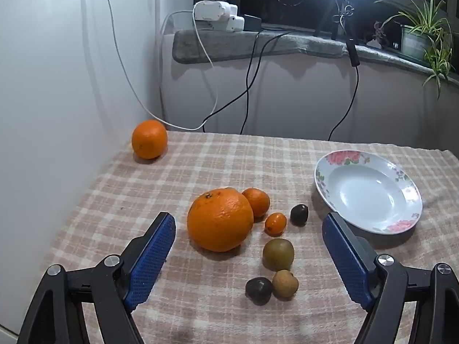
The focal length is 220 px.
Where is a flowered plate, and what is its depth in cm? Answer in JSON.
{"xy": [411, 204], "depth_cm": 26.5}
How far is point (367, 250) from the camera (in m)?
0.077
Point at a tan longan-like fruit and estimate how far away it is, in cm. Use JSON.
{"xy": [284, 284], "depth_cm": 18.3}
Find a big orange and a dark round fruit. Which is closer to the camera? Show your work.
Big orange: pixel (219, 220), depth ≈ 21.1 cm
Dark round fruit: pixel (299, 214), depth ≈ 26.7 cm
Comparison: 21.1 < 26.7
Closer: big orange
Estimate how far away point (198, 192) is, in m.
0.313
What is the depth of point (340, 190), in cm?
31.8
